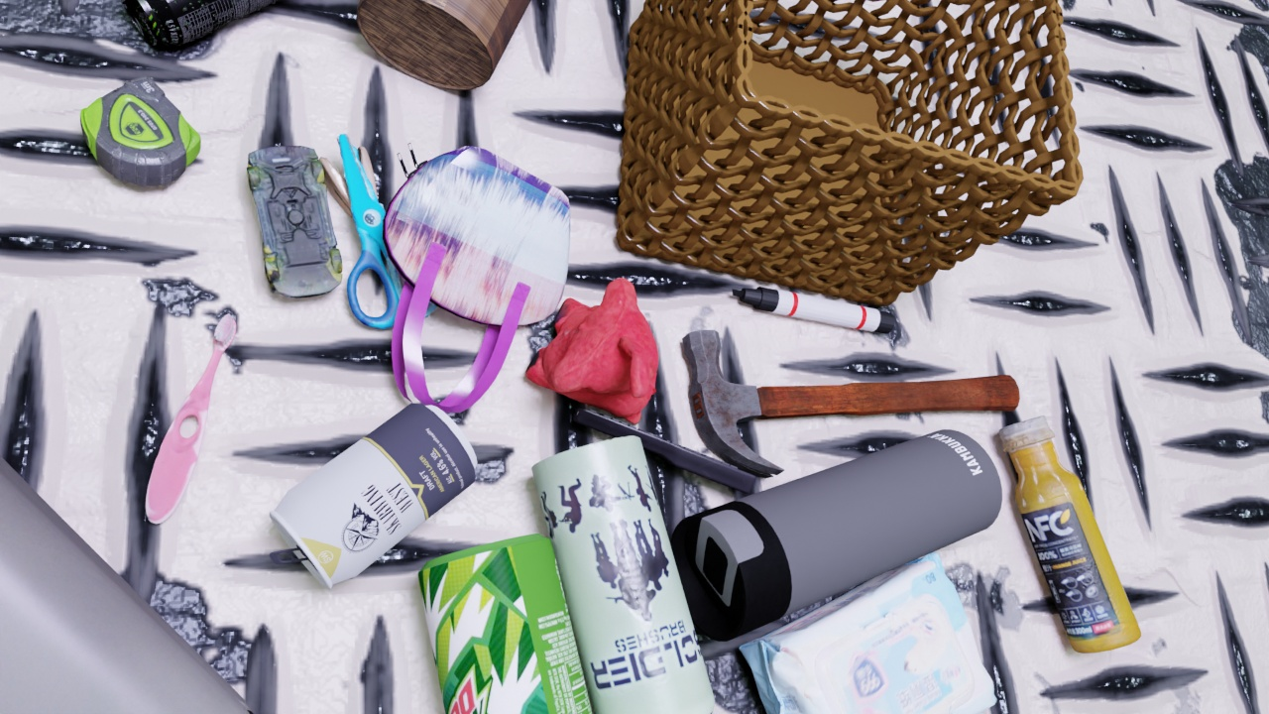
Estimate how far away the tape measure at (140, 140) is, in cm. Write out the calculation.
Edge pixels: (103, 96), (174, 181)
True size across the view ≈ 7.1 cm
Size in pixels = √((174 - 103)² + (181 - 96)²) = 111 px
Focal length ≈ 910 px
Depth = focal length × true size / size in pixels = 910 × 7.1 / 111 = 58.2 cm
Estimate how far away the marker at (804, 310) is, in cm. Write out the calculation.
Edge pixels: (732, 292), (896, 323)
True size across the view ≈ 13.5 cm
Size in pixels = √((896 - 732)² + (323 - 292)²) = 167 px
Depth = focal length × true size / size in pixels = 910 × 13.5 / 167 = 73.6 cm
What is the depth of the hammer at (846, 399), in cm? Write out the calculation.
Edge pixels: (682, 355), (1018, 406)
True size across the view ≈ 27.1 cm
Size in pixels = √((1018 - 682)² + (406 - 355)²) = 340 px
Depth = focal length × true size / size in pixels = 910 × 27.1 / 340 = 72.5 cm
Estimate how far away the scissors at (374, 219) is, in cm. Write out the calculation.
Edge pixels: (357, 148), (367, 326)
True size across the view ≈ 12.1 cm
Size in pixels = √((367 - 357)² + (326 - 148)²) = 178 px
Depth = focal length × true size / size in pixels = 910 × 12.1 / 178 = 61.9 cm
